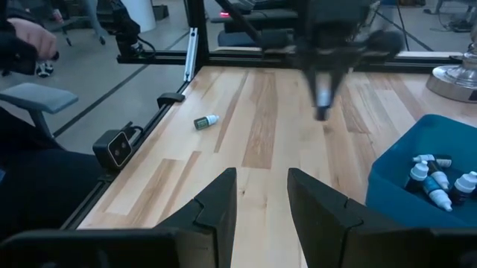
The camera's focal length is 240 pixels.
Looking at the image, is the white cap at (419,170) situated on the gripper's left or right?
Answer: right
What is the depth gap between the gripper fingertips and the tiny white-capped bottle at (436,173), along the approach direction only?
Answer: ~192 mm
Would you say the small bottle at (436,193) is left or right of the gripper?
Answer: right
How far forward must the end effector still travel before its fingertips draw level with the small bottle at (436,193)?
Answer: ~162 mm
How far is the small bottle at (436,193) displaced vertically from the end effector's aim, in the end effector frame?
Answer: down by 119 mm
Compared with the jaws, is the tiny white-capped bottle at (436,173) on the left or the right?
Answer: right
How far to go forward till I'm level with the white cap at (419,170)?
Answer: ~176 mm
